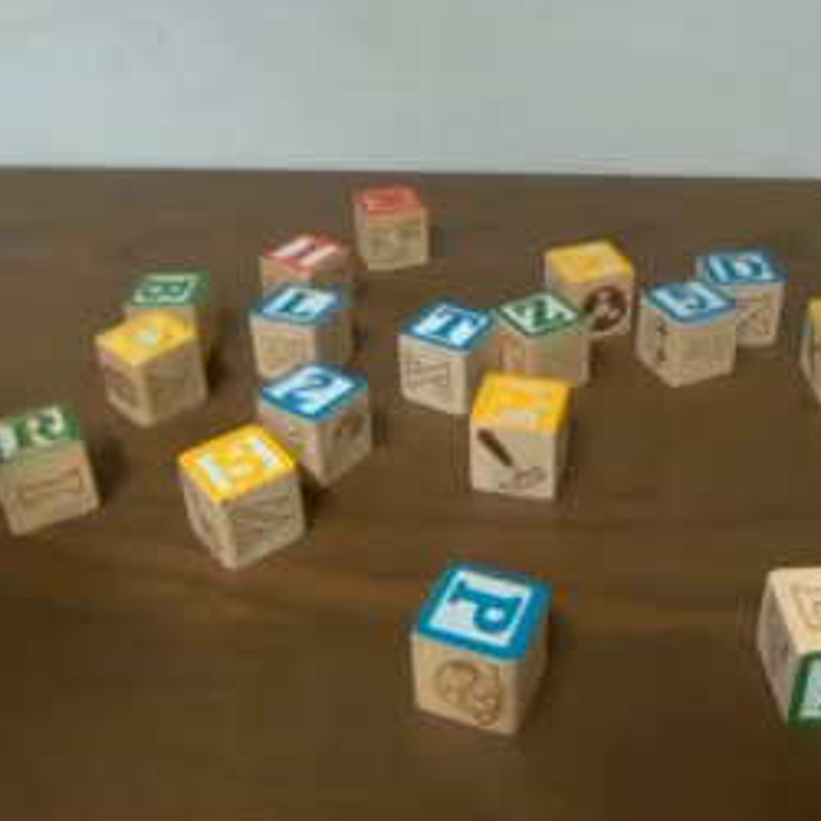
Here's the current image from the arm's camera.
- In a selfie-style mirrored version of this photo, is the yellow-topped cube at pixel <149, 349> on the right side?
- Yes.
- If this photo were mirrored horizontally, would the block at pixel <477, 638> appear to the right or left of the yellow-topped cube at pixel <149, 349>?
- Left.
